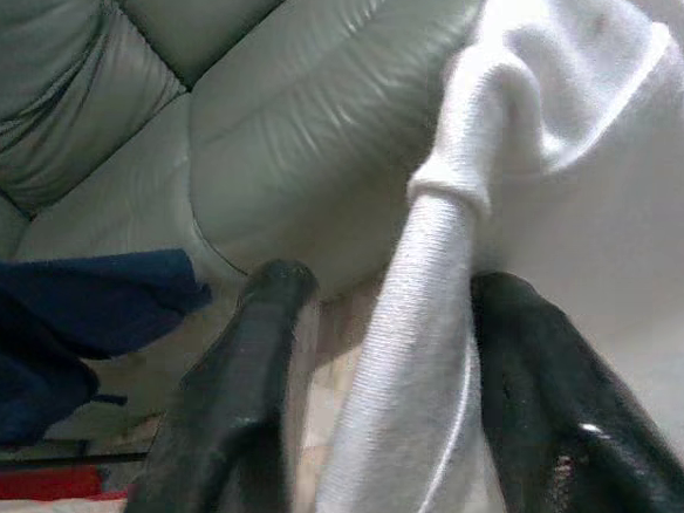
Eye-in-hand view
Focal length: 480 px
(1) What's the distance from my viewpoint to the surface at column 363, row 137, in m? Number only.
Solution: 0.641
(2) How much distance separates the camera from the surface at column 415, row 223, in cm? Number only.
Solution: 7.5
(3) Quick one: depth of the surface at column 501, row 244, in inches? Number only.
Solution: 3.7
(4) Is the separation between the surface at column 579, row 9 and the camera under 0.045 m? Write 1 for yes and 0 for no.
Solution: 0
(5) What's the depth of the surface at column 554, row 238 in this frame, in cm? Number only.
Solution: 9.7
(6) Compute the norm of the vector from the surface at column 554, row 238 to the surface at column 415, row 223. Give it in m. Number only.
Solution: 0.039
